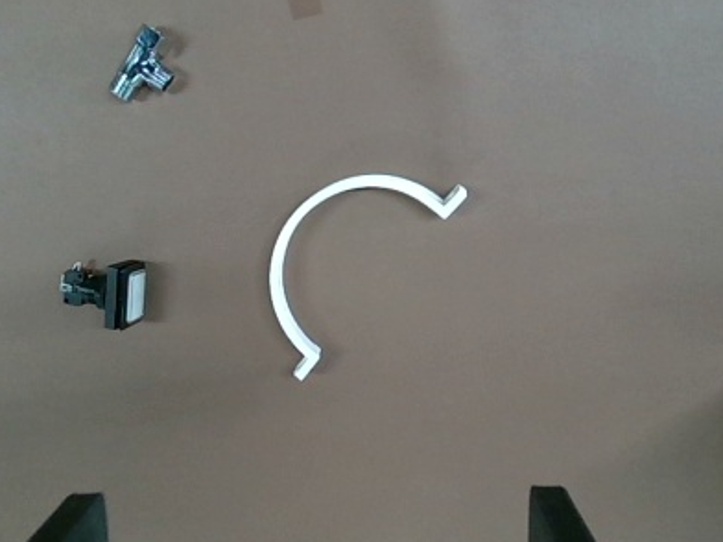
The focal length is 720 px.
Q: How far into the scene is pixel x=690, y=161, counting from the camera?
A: Depth: 22.0 inches.
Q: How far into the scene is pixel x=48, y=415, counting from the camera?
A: Depth: 23.9 inches.
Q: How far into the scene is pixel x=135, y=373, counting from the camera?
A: Depth: 23.6 inches.
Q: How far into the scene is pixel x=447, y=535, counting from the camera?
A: Depth: 24.6 inches.
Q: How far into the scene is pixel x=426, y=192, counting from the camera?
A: Depth: 22.0 inches.
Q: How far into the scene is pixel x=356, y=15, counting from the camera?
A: Depth: 21.3 inches.
